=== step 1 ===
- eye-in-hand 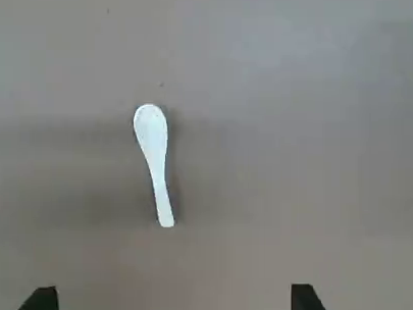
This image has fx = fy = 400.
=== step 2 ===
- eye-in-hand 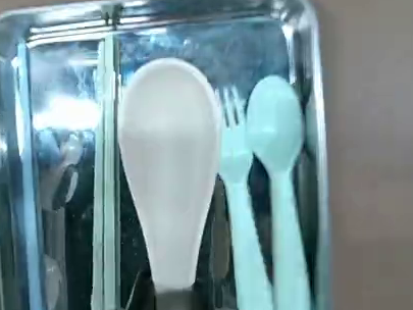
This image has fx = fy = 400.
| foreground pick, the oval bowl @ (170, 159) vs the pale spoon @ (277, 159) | The oval bowl. |
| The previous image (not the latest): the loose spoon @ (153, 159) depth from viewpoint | 17.5 inches. |
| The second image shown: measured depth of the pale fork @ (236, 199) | 9.3 inches. |
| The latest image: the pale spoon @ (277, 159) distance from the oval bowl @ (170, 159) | 4.0 inches. |
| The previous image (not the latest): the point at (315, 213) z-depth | 18.3 inches. |
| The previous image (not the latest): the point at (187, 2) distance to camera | 16.6 inches. |
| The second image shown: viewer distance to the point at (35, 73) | 10.0 inches. |
